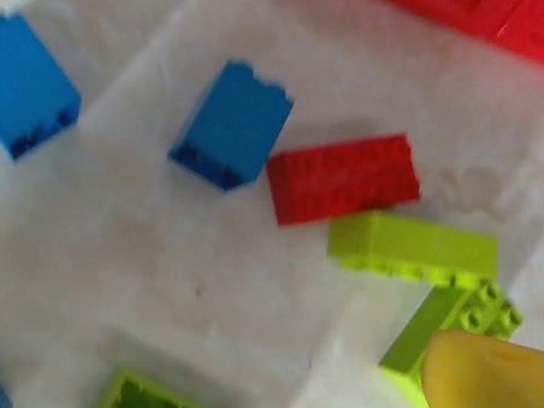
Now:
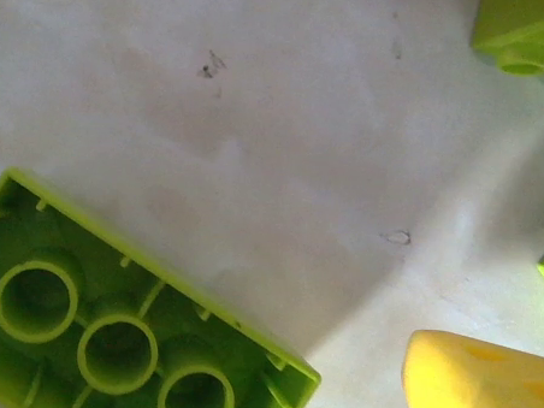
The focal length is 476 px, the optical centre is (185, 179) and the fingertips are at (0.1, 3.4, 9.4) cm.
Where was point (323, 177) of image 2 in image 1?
[262, 338]
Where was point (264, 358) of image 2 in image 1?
out of view
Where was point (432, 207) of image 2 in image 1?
[320, 344]
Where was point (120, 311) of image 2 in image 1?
out of view
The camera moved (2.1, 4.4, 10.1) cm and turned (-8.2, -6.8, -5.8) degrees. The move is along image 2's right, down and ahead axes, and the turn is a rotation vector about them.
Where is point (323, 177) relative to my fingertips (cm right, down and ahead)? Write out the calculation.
In image 1: (262, 338)
Lens distortion: small
With the camera's turn undone = (262, 338) rotated by (8.2, 6.8, 5.8) degrees = (304, 278)
Disparity in y = 278 - 177 = 101 px
Pixels from centre = 278 - 179 = 99 px
Depth = (focal length * move down - pixels from centre * move ahead) / disparity = (476 * 4.4 - 99 * 10.1) / 101 = (2094.4 - 999.9) / 101 = 1094.5 / 101 = 10.8 cm
Right of the camera = (x - centre x) * depth / focal length = (323 - 185) * 10.8 / 476 = 3.1 cm
Down from the camera = (y - centre y) * depth / focal length = (177 - 179) * 10.8 / 476 = 0.0 cm
Offset = (right, down, depth) - fingertips = (3.1, 0.0, 10.8) - (0.1, 3.4, 9.4) = (3.0, -3.4, 1.4) cm
Would the fingertips close on that exact spot? no
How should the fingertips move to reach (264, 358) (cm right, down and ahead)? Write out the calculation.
In image 1: out of view, so can't triangulate
Estimated depth ~ 9.4 cm
Right of the camera = (x - centre x) * depth / focal length = (264 - 185) * 9.4 / 476 = 1.6 cm
Down from the camera = (y - centre y) * depth / focal length = (358 - 179) * 9.4 / 476 = 3.5 cm
Offset = (right, down, depth) - fingertips = (1.6, 3.5, 9.4) - (0.1, 3.4, 9.4) = (1.5, 0.1, 0.0) cm
Would the fingertips close on that exact spot? yes
